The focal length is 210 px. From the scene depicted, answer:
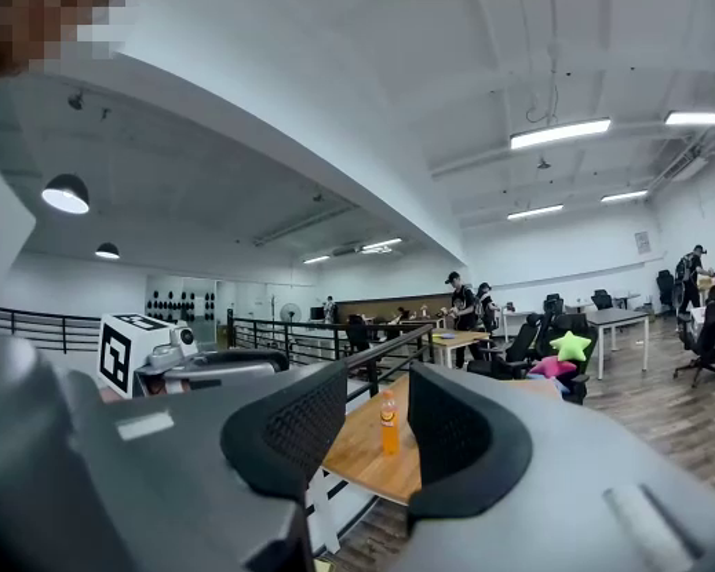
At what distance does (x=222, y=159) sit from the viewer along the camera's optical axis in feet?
8.88

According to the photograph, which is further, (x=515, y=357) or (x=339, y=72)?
(x=515, y=357)

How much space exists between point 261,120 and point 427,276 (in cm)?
604.7

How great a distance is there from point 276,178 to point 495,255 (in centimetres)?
567.6

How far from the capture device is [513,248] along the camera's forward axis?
15.448 feet

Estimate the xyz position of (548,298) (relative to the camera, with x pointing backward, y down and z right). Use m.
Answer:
(-4.157, 0.443, 4.933)

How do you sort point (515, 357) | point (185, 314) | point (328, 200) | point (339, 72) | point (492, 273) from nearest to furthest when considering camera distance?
point (339, 72) → point (515, 357) → point (328, 200) → point (492, 273) → point (185, 314)

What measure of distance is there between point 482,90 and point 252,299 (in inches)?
280.57

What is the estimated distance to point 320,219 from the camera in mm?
4833

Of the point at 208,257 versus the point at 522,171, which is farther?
the point at 208,257

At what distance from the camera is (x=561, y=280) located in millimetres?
3961

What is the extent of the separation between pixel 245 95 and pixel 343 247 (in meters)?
5.90

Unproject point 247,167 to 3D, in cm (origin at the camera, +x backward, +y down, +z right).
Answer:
(-299.1, -193.8, -189.8)

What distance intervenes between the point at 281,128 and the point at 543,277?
628.3 centimetres

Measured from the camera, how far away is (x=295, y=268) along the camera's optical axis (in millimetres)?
6989

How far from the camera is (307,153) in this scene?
105.7 cm

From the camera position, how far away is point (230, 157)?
8.848ft

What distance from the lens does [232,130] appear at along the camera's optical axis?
0.80 metres

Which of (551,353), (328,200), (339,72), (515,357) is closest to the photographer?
(339,72)

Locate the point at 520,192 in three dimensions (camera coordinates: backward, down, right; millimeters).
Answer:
(-3588, -2065, 3653)

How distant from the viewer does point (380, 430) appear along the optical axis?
32.49 inches

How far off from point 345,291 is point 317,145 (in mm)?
6311

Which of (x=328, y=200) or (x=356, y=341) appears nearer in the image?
(x=356, y=341)
